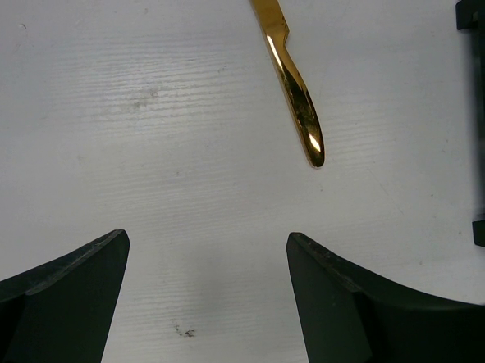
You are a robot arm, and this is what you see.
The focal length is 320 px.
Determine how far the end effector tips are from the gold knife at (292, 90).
14.7 centimeters
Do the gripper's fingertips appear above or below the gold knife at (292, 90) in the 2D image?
below
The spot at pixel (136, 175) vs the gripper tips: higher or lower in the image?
higher
